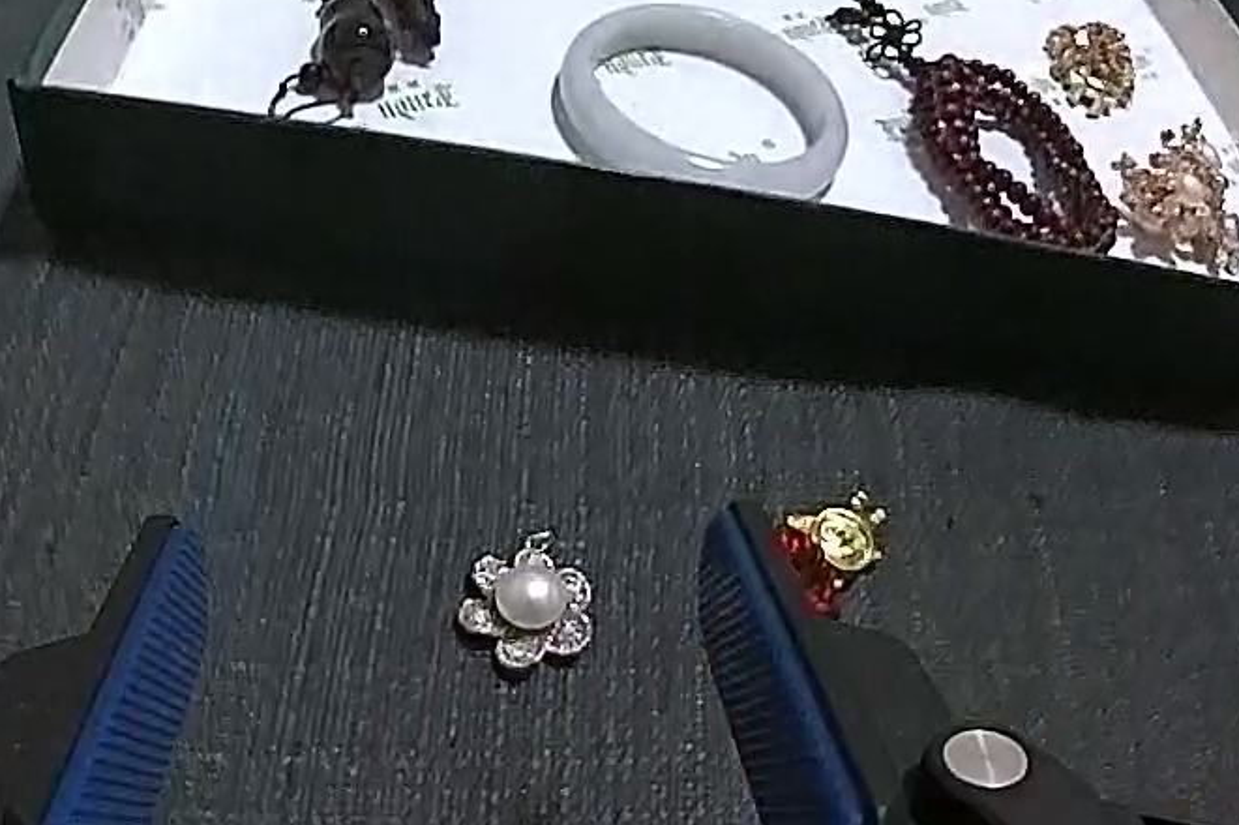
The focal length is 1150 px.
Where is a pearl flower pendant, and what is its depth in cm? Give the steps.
Pixel: (529, 602)
Edge pixels: (468, 635), (586, 578)
Size in pixels = √((586 − 468)² + (635 − 578)²) = 131 px
Actual size ≈ 2.1 cm
Depth = focal length × actual size ÷ size in pixels = 1150 × 2.1 ÷ 131 = 18.4 cm
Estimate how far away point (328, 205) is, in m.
0.204
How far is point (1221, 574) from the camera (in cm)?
19.1
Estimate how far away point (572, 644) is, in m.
0.167
